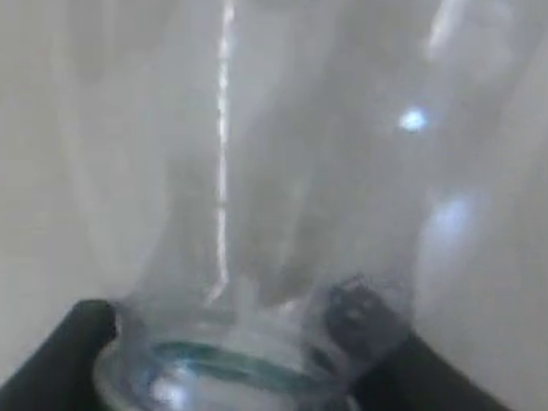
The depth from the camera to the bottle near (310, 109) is 14.1 centimetres.
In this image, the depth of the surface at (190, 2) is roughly 13.9 centimetres.
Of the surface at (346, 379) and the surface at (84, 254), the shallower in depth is the surface at (346, 379).
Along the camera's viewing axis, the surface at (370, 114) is 14.1 centimetres out.
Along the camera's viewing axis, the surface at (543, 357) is 13.6 centimetres out.
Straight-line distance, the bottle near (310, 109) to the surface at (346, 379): 5.2 centimetres.
